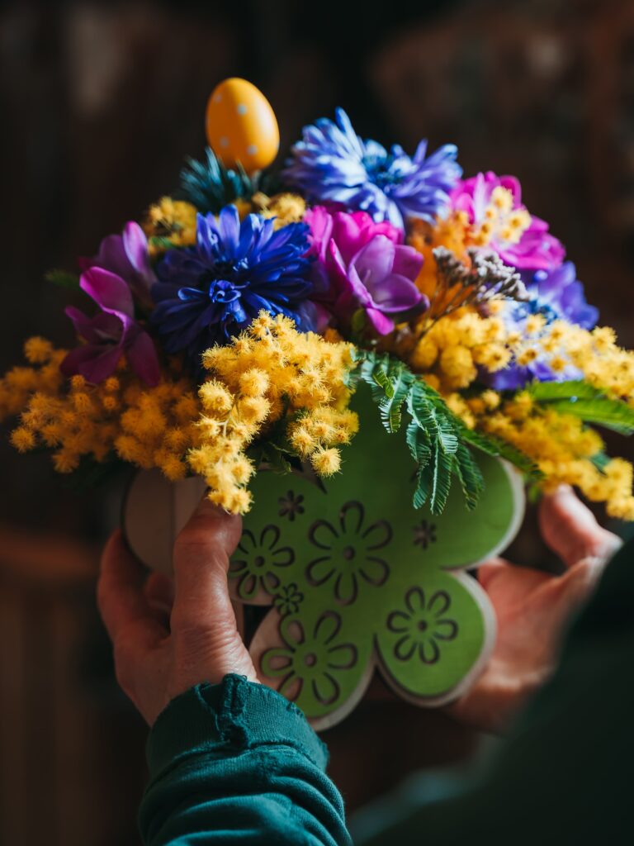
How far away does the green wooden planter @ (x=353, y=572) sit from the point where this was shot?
About 63 cm
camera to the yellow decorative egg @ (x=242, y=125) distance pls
About 65 cm
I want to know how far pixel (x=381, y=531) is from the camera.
About 64 cm
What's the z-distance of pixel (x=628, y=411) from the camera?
About 60 cm
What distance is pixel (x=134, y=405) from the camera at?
About 60 cm
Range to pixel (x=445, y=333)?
About 61 cm
